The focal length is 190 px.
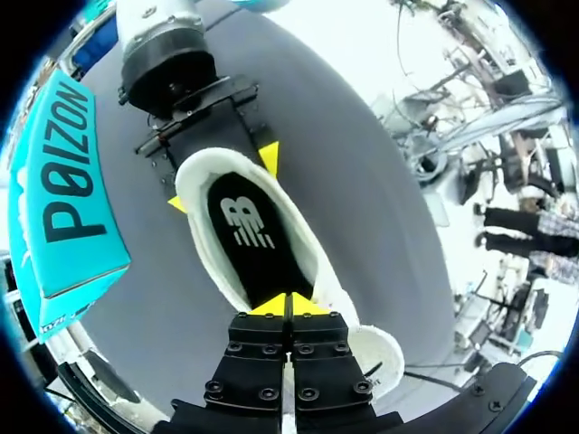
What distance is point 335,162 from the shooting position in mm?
219

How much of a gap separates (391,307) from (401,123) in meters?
0.872

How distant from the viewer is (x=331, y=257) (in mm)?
221

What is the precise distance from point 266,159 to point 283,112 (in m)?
0.091

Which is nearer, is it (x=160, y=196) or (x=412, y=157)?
(x=160, y=196)

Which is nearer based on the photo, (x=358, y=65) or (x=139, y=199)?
(x=139, y=199)

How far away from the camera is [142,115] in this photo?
18.7 cm

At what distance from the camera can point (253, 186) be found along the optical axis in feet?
0.545

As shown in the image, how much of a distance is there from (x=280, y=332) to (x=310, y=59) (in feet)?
1.095

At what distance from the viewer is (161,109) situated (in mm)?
117

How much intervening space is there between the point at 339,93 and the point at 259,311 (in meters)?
0.276

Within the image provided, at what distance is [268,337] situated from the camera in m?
0.072

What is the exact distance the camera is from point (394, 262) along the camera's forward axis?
0.760ft

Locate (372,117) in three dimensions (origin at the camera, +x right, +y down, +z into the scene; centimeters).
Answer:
(11.7, -15.0, 22.6)

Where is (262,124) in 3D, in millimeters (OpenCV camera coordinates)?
(-25, -89, 157)

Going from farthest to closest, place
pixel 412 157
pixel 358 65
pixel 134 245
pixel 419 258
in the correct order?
pixel 358 65, pixel 412 157, pixel 419 258, pixel 134 245

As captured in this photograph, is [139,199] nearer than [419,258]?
Yes

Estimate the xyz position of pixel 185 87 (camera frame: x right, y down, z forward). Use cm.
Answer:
(-8.4, -10.8, 10.8)

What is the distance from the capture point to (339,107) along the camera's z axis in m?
0.220

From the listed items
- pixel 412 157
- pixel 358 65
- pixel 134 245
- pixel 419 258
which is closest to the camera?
pixel 134 245

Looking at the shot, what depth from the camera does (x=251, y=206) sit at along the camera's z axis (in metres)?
0.169

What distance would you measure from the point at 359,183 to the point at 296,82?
0.165 meters
